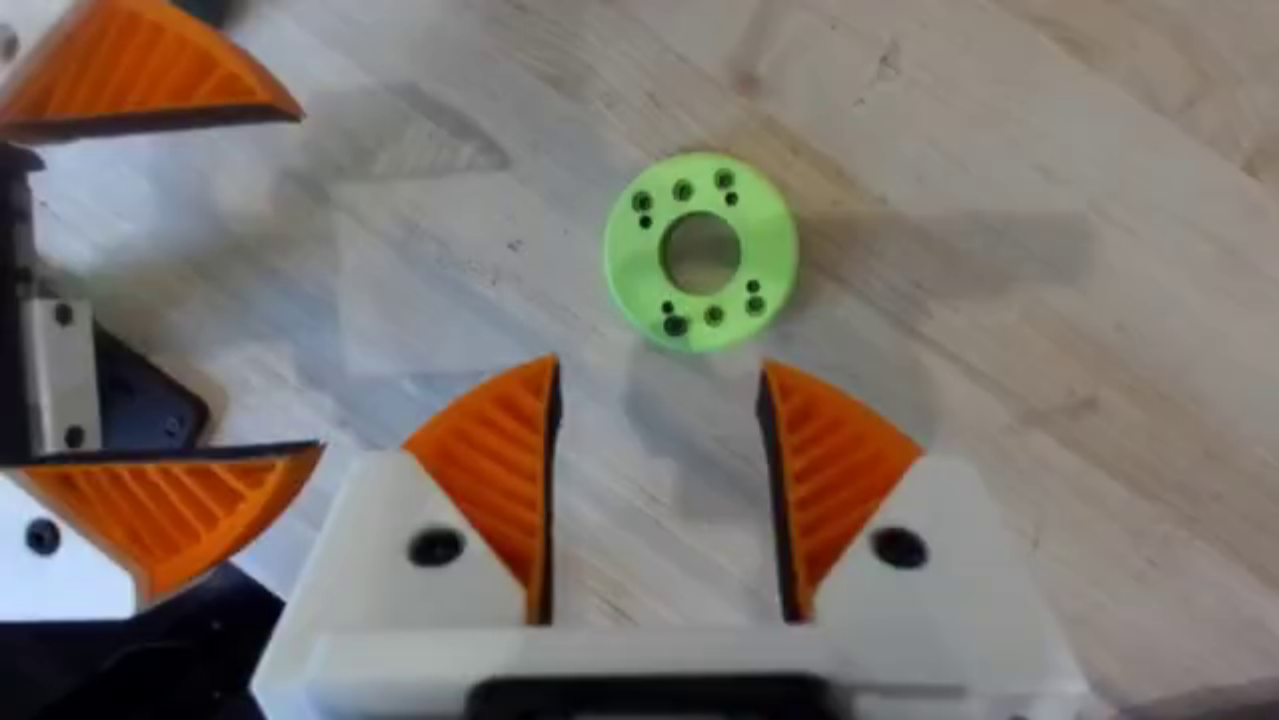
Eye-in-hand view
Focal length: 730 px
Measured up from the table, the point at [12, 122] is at 18.0 cm.
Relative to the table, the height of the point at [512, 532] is 24.5 cm.
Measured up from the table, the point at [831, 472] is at 22.5 cm.
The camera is 35.4 cm above the table.
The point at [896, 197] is 0.0 cm above the table.
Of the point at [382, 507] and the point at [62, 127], the point at [382, 507] is higher.
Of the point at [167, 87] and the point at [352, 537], the point at [352, 537] is higher.
